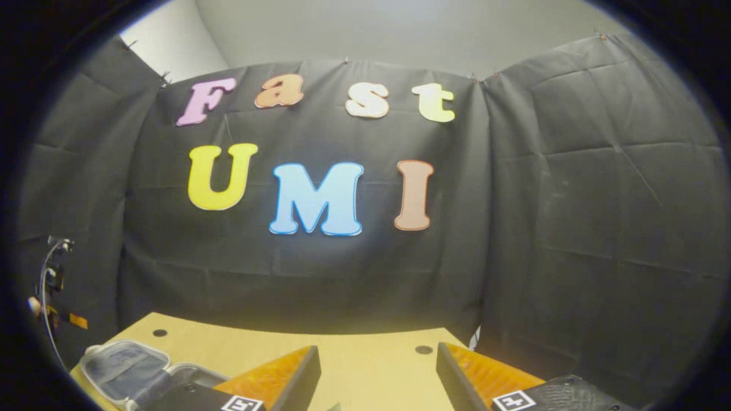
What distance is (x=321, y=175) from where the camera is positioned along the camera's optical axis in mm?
837

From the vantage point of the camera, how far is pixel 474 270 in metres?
0.810

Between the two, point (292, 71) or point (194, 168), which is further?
point (292, 71)

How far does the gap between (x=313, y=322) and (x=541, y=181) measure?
3.256ft

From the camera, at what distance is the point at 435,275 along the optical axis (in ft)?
2.737

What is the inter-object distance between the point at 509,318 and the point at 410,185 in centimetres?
66.0

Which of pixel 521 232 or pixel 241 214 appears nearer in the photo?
pixel 521 232

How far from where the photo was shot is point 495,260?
76.8 cm

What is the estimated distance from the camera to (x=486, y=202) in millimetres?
843

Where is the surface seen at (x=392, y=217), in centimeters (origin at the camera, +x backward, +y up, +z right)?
(-84.2, -4.6, 9.5)

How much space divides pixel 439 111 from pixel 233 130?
85.7 centimetres

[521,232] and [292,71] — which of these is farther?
[292,71]

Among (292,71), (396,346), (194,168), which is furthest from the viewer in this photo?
(292,71)

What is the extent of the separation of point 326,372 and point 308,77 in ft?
3.969

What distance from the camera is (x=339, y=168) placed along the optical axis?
846 millimetres

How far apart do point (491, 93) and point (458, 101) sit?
187 millimetres

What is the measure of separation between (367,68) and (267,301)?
46.27 inches

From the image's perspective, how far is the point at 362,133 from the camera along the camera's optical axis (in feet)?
2.876

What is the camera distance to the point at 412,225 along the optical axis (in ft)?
2.771

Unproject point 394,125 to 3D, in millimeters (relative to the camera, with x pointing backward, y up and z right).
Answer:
(-895, 364, 109)

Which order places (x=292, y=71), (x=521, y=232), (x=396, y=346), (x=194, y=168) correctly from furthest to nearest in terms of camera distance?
(x=292, y=71) > (x=194, y=168) > (x=521, y=232) > (x=396, y=346)

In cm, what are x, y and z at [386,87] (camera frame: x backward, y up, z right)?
(-92.0, 58.7, 8.3)

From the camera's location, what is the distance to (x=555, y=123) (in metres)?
0.601
